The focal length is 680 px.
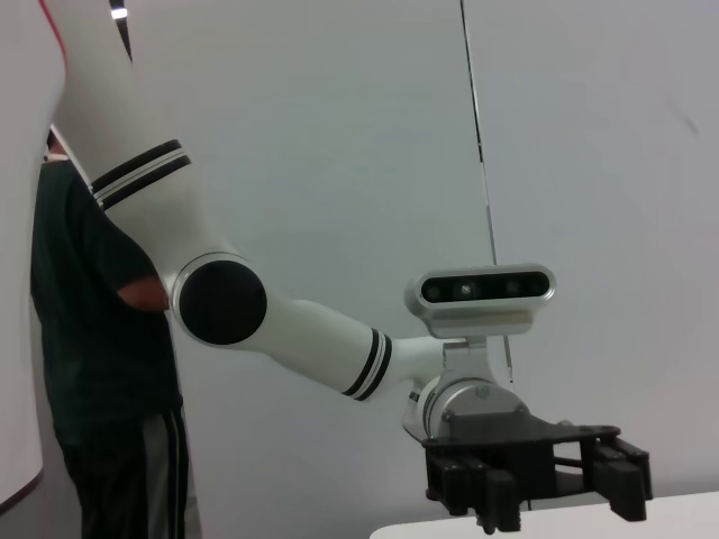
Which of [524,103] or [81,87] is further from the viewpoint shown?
[524,103]

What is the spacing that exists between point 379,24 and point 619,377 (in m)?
0.485

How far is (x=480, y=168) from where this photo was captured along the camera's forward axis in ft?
2.558

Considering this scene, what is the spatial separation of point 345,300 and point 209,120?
0.265 m

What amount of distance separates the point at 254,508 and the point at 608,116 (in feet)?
1.981

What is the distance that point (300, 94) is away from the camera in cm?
79.3

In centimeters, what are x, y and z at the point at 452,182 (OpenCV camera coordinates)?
(9.8, -10.2, 78.2)

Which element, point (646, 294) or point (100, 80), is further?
point (646, 294)

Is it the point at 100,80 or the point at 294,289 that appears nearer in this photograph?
the point at 100,80

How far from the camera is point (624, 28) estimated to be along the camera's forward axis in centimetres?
76.5

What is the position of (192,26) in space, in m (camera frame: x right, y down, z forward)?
(-0.204, -0.286, 0.802)

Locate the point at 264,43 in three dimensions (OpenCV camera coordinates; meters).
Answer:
(-0.119, -0.265, 0.796)

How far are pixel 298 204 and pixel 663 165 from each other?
16.27 inches

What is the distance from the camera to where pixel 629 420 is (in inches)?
30.19

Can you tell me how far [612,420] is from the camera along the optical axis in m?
0.766

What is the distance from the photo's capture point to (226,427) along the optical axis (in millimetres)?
800

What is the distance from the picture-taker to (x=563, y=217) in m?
0.773

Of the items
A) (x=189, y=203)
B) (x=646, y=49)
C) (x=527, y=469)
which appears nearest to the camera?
(x=527, y=469)

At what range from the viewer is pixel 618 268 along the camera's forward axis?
769 millimetres

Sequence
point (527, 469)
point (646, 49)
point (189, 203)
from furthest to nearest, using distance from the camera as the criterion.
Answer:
point (646, 49)
point (189, 203)
point (527, 469)

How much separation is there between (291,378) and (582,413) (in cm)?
33.3

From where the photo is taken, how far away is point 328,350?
1.536 feet

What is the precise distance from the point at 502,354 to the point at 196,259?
438mm
